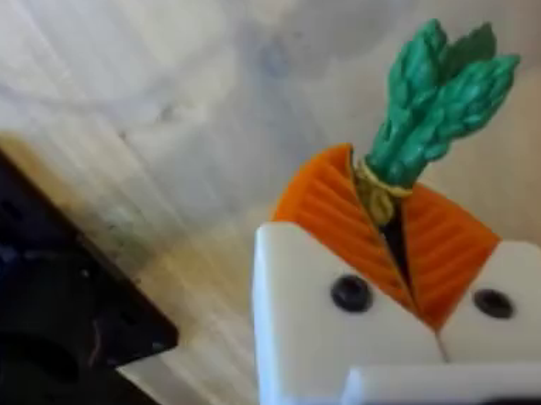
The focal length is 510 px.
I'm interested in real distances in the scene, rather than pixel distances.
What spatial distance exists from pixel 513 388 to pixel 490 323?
2.6 cm

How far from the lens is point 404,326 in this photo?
0.110 meters

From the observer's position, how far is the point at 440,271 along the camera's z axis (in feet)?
0.442

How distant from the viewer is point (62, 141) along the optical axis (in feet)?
0.826

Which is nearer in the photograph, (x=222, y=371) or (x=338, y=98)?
(x=338, y=98)

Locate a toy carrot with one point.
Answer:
(434, 89)

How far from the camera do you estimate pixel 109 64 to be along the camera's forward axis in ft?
0.749

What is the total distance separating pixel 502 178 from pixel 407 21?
4.01 inches

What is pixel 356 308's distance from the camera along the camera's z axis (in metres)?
0.113

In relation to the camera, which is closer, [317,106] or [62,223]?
[317,106]

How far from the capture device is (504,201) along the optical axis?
0.282 meters

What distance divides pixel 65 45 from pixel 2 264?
0.427 feet

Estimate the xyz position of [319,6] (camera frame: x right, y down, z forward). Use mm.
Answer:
(21, -83, 217)

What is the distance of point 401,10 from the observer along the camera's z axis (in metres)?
0.220

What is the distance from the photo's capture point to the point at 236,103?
24.2cm

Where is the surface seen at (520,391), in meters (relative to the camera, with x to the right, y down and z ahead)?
(0.041, 0.031, 0.089)

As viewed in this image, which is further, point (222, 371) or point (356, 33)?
point (222, 371)

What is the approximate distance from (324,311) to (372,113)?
0.156 meters
